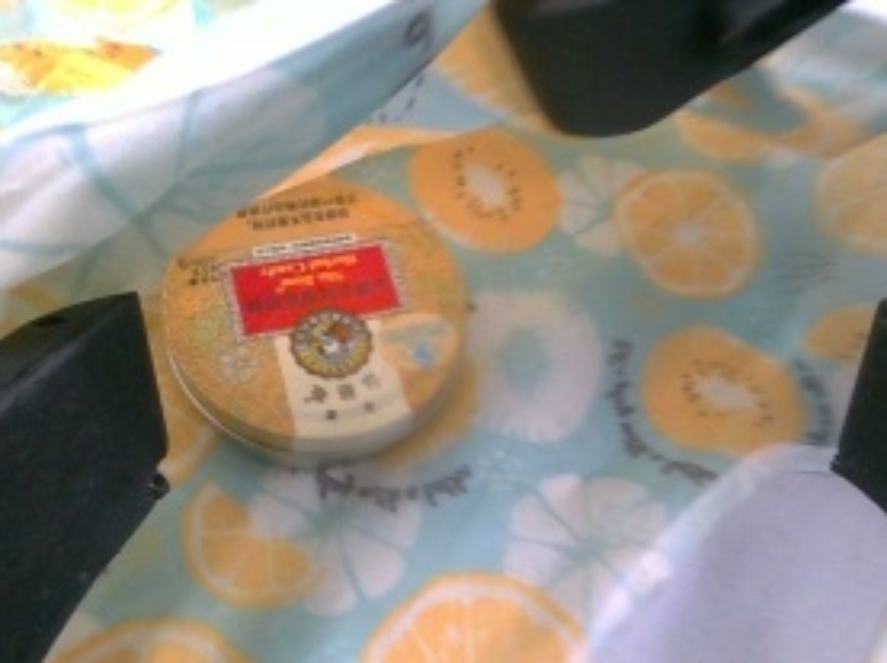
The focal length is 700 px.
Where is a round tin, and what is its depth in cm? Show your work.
Position in the image: (315, 318)
Opposite edges: (187, 392), (453, 259)
Apparent size = √((453 - 187)² + (392 - 259)²) = 297 px
Actual size ≈ 7.0 cm
Depth = focal length · actual size / apparent size = 700 · 7.0 / 297 = 16.5 cm
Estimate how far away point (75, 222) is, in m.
0.070
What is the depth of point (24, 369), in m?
0.068
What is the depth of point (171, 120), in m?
0.064
